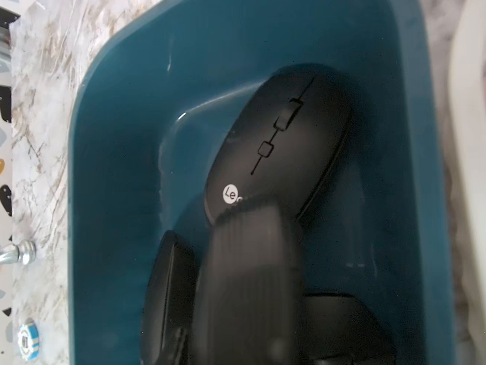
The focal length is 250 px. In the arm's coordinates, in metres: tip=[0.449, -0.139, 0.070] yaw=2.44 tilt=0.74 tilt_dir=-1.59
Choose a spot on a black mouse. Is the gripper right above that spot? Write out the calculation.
Black mouse: at (279, 149)
Where the gripper would land: (272, 302)
Error right in the picture ≈ 0.014 m
Error up in the picture ≈ 0.073 m
Picture right, in the arm's axes = (cos(yaw), sin(yaw)) = (cos(2.44), sin(2.44)) = (-0.764, 0.645)
Picture up, in the arm's axes = (-sin(yaw), cos(yaw)) = (-0.645, -0.764)
Move = error right × picture right + error up × picture up = 0.014 × (-0.764, 0.645) + 0.073 × (-0.645, -0.764) = (-0.058, -0.047) m
New position = tip + move = (0.449, -0.139) + (-0.058, -0.047) = (0.391, -0.186) m
Distance to move = √((-0.058)² + (-0.047)²) = 0.075 m
Lined up (within 0.02 m)? 0.075 ≥ 0.02, so no
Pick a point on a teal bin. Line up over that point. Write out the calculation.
Teal bin: at (173, 77)
Where the gripper would land: (272, 302)
Error right in the picture ≈ -0.043 m
Error up in the picture ≈ 0.116 m
Picture right, in the arm's axes = (cos(yaw), sin(yaw)) = (cos(2.44), sin(2.44)) = (-0.764, 0.645)
Picture up, in the arm's axes = (-sin(yaw), cos(yaw)) = (-0.645, -0.764)
Move = error right × picture right + error up × picture up = -0.043 × (-0.764, 0.645) + 0.116 × (-0.645, -0.764) = (-0.042, -0.116) m
New position = tip + move = (0.449, -0.139) + (-0.042, -0.116) = (0.407, -0.255) m
Distance to move = √((-0.042)² + (-0.116)²) = 0.123 m
Lined up to begin with (within 0.02 m)? 0.123 ≥ 0.02, so no
